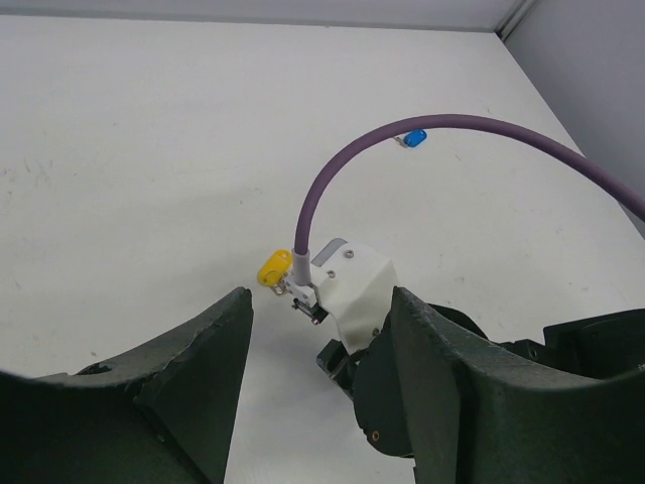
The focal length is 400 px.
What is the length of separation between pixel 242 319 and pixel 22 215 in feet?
1.180

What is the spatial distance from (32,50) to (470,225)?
0.585 m

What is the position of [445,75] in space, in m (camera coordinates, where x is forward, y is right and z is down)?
(0.691, 0.216, -0.300)

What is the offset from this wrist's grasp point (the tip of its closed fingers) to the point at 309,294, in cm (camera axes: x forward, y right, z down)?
(10.1, -0.8, 1.3)

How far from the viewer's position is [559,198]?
2.076 ft

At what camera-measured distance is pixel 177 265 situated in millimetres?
396

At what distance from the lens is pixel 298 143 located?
0.516 meters

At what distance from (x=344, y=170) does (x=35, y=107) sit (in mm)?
358

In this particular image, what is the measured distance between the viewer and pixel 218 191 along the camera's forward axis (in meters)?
0.449

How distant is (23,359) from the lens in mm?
322

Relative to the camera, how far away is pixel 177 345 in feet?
0.289

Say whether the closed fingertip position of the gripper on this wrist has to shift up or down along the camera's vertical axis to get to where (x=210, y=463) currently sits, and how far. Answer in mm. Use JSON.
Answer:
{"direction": "down", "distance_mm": 35}

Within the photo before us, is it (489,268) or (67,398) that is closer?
(67,398)

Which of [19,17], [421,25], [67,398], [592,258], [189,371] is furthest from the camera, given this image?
[421,25]

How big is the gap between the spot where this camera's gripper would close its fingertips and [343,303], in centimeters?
9.8

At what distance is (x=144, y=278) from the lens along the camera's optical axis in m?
0.380

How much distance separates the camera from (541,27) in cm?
78.8

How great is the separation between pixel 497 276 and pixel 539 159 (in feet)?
0.893

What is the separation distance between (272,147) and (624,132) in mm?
632

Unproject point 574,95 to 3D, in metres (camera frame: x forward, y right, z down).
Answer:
(0.754, 0.486, -0.291)

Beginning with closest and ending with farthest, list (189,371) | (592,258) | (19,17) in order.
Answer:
(189,371) < (19,17) < (592,258)

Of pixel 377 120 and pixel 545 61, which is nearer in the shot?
pixel 377 120

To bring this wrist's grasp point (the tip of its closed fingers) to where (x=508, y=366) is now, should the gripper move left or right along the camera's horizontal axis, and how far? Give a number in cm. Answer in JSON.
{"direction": "right", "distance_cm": 3.5}

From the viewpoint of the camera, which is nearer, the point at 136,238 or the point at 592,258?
the point at 136,238

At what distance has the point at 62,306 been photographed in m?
0.348

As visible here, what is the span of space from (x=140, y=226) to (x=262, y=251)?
0.127 meters

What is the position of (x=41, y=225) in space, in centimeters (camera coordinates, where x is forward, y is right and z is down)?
(37.3, -26.8, -2.0)
